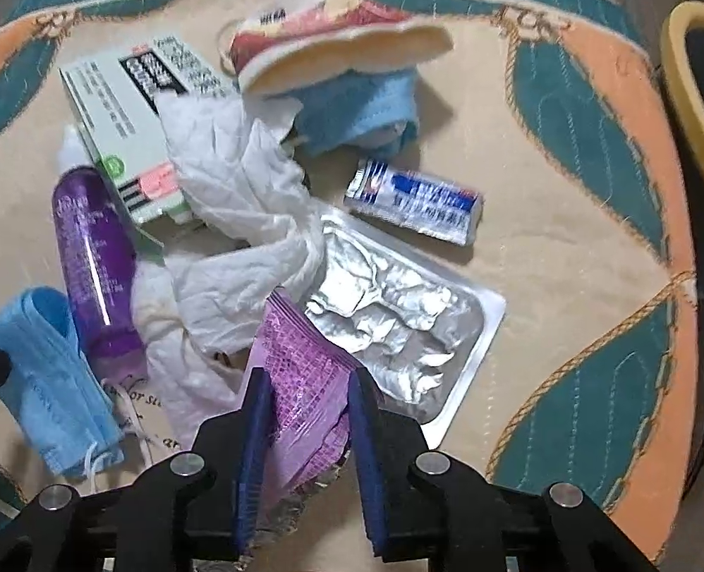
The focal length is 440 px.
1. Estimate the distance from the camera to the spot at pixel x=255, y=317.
14.8 centimetres
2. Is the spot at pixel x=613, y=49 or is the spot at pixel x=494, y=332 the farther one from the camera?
the spot at pixel x=613, y=49
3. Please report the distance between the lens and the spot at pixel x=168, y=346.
14.1 centimetres
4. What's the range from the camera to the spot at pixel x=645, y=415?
15.3 centimetres
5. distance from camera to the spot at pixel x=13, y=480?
15.1 centimetres
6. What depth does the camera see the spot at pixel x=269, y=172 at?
15.5 centimetres
